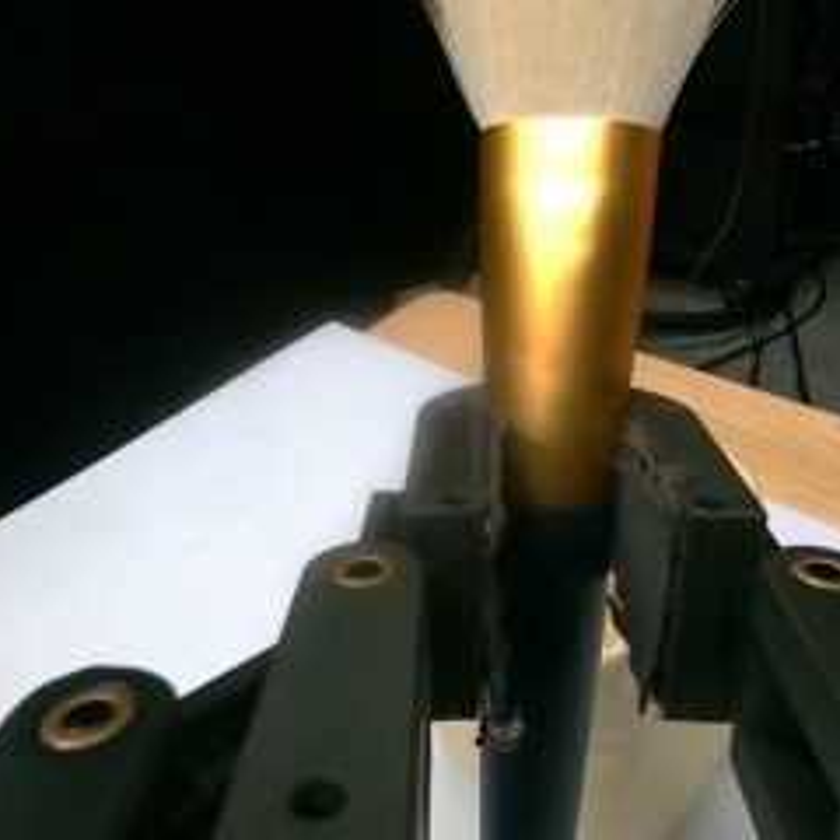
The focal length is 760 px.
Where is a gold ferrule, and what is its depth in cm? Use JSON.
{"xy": [565, 166], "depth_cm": 8.1}
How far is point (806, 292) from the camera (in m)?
1.655
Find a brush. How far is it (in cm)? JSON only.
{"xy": [572, 64], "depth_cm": 7.8}
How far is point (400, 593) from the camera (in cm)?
6.9
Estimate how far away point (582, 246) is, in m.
0.084
